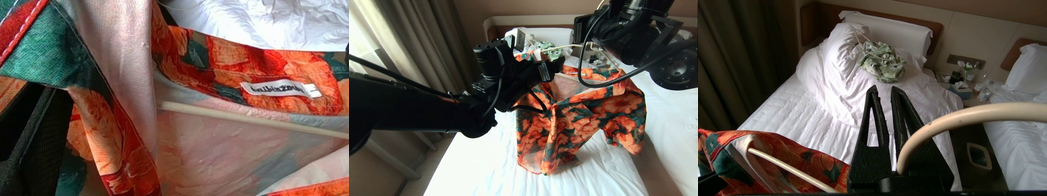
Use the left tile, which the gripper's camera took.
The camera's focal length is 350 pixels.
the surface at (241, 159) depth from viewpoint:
0.201 m.
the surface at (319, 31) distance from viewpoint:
1.293 m.
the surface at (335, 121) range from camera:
0.199 m.
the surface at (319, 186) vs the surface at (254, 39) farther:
The surface at (254, 39).
